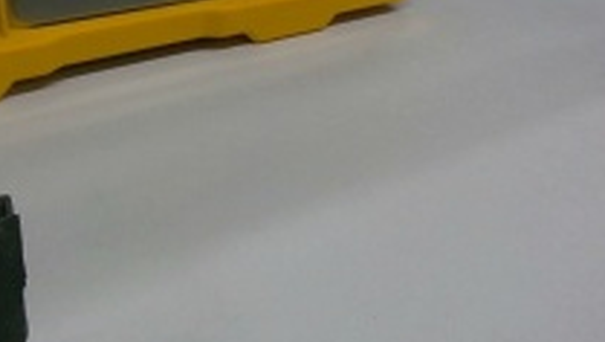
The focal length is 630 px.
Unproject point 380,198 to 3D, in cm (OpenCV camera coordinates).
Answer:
(3.1, 1.1, 25.7)

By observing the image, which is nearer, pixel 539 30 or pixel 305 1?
pixel 305 1

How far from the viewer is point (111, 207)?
0.749 ft

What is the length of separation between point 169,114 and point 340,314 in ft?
0.423

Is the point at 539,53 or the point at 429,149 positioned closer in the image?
the point at 429,149

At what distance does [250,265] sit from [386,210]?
0.064 metres

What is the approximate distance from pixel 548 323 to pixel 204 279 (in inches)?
4.64

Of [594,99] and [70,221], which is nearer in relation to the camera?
[70,221]

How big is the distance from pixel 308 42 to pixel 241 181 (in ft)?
0.450

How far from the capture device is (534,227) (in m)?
0.257

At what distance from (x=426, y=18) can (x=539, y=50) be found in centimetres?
7.2

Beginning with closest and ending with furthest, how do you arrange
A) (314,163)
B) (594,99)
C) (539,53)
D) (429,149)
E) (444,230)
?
(444,230), (314,163), (429,149), (594,99), (539,53)

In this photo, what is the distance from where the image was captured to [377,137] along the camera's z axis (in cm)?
29.2

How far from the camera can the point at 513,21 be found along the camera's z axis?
43.1 cm

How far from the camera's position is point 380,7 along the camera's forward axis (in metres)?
0.419

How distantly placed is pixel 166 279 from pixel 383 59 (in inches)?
8.03

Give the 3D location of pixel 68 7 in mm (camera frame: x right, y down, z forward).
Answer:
(-107, -74, 285)

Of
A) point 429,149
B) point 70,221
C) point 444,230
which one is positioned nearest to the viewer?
point 70,221

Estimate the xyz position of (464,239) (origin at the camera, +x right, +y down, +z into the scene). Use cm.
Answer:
(6.2, 2.6, 24.4)

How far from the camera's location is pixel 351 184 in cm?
26.1

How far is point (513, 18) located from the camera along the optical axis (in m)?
0.435

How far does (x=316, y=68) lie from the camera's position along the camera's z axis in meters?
0.339

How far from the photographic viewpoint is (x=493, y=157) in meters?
0.292
